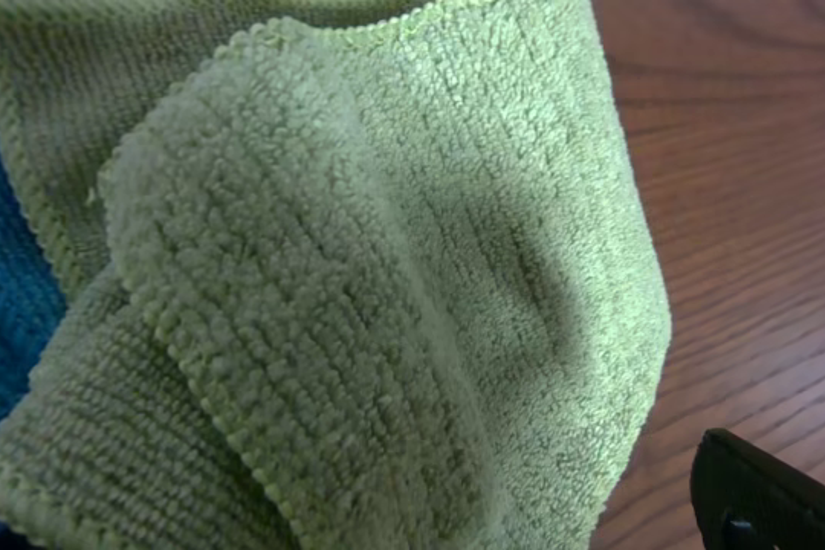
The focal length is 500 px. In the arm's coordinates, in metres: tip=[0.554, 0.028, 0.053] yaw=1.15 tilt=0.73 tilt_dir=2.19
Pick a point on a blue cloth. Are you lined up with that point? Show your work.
Blue cloth: pixel (17, 304)
Spot straight below the gripper: (372, 415)
Offset right in the picture ≈ -0.076 m
Offset up in the picture ≈ 0.025 m
Picture right, in the arm's axes = (cos(yaw), sin(yaw)) = (cos(1.15), sin(1.15)) = (0.408, 0.913)
Picture up, in the arm's axes = (-sin(yaw), cos(yaw)) = (-0.913, 0.408)
Move = offset right × picture right + offset up × picture up = -0.076 × (0.408, 0.913) + 0.025 × (-0.913, 0.408) = (-0.054, -0.059) m
Goal = tip + move = (0.554, 0.028) + (-0.054, -0.059) = (0.500, -0.031) m
Distance to move = √((-0.054)² + (-0.059)²) = 0.080 m
Lined up (within 0.02 m)? 0.080 ≥ 0.02, so no
